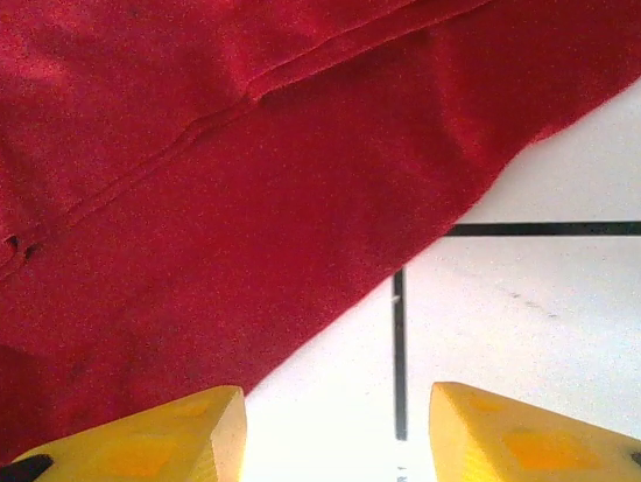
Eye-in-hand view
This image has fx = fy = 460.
Operator: Which one is closer up, pixel x=582, y=304 or the t-shirt at x=188, y=163?
Robot: Pixel x=582, y=304
